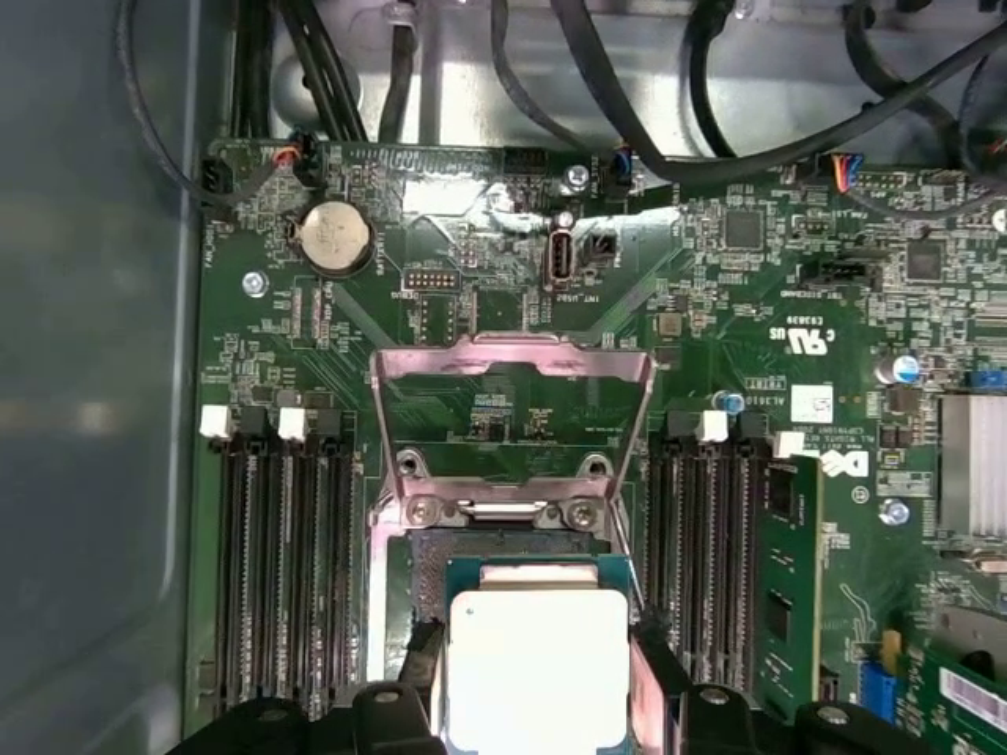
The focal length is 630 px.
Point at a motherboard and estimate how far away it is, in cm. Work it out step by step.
Pixel: (789, 401)
Endpoints: (198, 435), (996, 458)
Size in the image = √((996 - 198)² + (458 - 435)²) = 798 px
Physical size ≈ 22.8 cm
Depth = focal length × physical size / size in the image = 630 × 22.8 / 798 = 18.0 cm
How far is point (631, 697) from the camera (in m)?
0.146
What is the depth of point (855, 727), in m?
0.099
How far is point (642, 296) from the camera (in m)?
0.189
